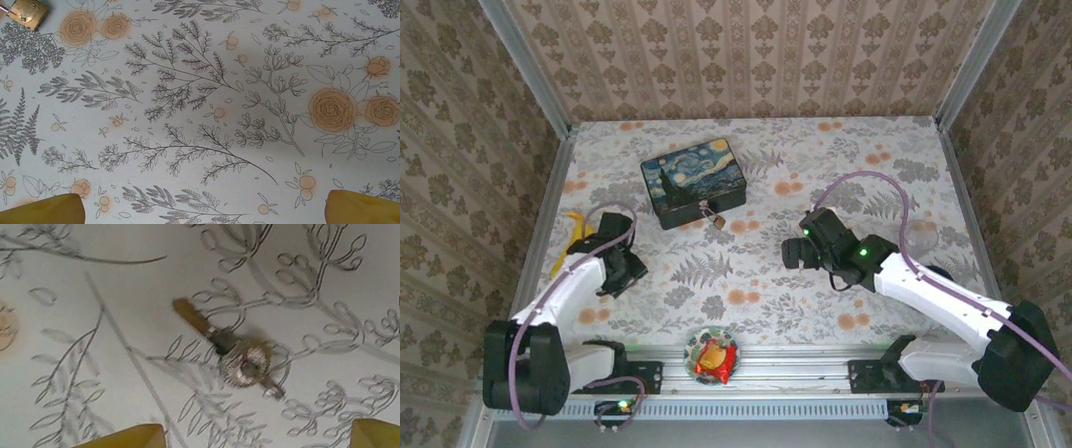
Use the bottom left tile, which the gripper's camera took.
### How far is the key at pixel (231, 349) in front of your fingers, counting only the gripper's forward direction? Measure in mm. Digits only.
35

